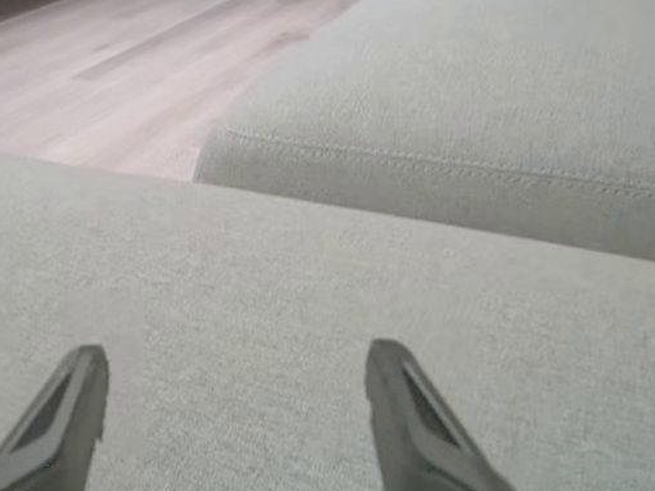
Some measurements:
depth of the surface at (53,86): 5.7ft.
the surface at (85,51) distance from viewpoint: 6.5ft.
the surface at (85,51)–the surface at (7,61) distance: 0.8ft.
